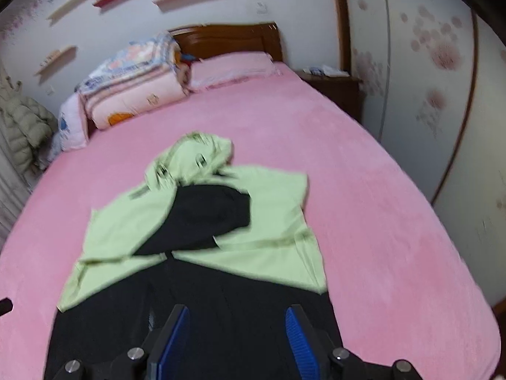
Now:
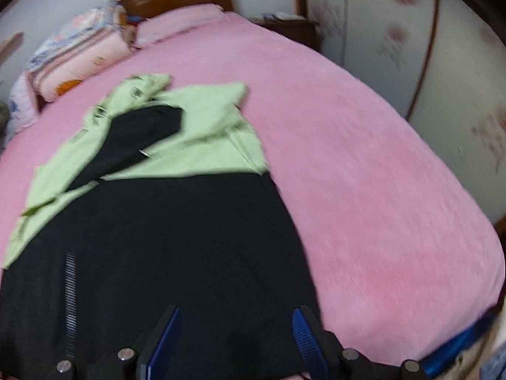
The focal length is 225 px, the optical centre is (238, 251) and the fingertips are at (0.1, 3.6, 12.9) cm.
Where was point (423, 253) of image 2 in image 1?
[428, 358]
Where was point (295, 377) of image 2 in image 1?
out of view
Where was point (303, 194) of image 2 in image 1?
[350, 312]
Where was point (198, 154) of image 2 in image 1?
[268, 258]
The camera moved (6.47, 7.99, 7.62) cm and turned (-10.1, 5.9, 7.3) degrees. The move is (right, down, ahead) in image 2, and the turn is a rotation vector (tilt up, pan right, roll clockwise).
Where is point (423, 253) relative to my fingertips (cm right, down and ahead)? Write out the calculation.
In image 1: (428, 358)
Lens distortion: too large to triangulate
Depth: about 19.7 cm
Right of the camera: about 21.6 cm
Down from the camera: about 0.2 cm
Offset = (right, down, depth) - fingertips = (21.6, 0.2, 19.7) - (0.1, 3.6, 12.9) = (21.5, -3.4, 6.8) cm
Between the fingers? no
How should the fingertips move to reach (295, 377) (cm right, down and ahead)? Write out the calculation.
In image 1: out of view, so can't triangulate
Depth: about 17.0 cm
Right of the camera: about 5.0 cm
Down from the camera: about 10.9 cm
Offset = (right, down, depth) - fingertips = (5.0, 10.9, 17.0) - (0.1, 3.6, 12.9) = (4.9, 7.3, 4.1) cm
Between the fingers? no
